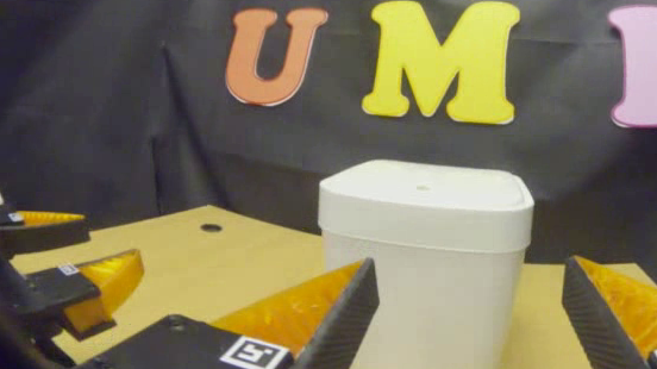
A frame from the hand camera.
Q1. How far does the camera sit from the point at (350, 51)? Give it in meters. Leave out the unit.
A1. 0.873

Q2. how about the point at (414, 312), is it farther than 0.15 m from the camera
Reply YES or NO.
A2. YES

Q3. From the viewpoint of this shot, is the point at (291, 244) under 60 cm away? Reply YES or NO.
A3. NO

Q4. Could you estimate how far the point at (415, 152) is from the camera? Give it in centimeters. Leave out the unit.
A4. 83.4

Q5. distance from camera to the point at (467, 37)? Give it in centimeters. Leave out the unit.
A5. 72.2

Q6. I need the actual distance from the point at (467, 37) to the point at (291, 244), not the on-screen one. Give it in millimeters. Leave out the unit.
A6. 689

